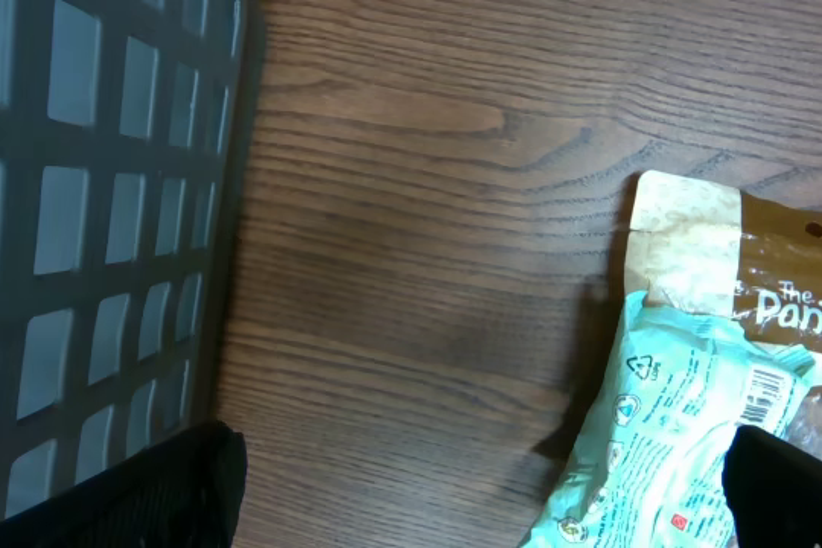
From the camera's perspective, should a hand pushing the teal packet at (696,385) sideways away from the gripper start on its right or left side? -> left
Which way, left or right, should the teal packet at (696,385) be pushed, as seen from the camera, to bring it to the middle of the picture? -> left
